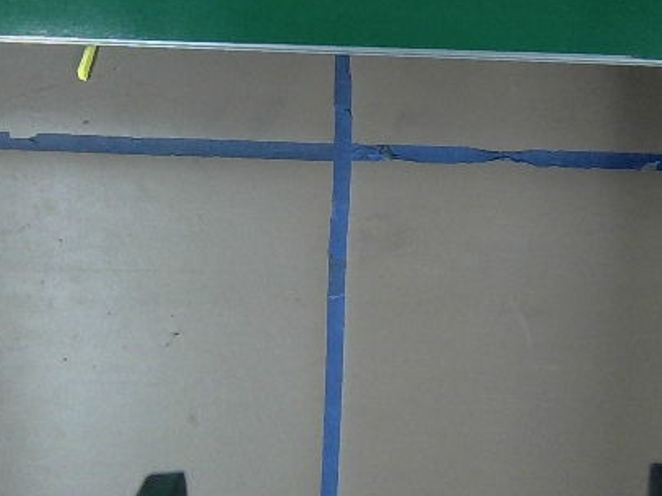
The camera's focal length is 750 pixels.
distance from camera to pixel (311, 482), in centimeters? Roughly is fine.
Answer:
It's about 46 cm away.
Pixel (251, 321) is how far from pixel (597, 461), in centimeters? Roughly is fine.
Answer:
My estimate is 23 cm.
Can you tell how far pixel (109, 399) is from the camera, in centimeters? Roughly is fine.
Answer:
Pixel (109, 399) sits about 46 cm away.
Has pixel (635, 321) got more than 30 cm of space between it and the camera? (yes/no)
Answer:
Yes
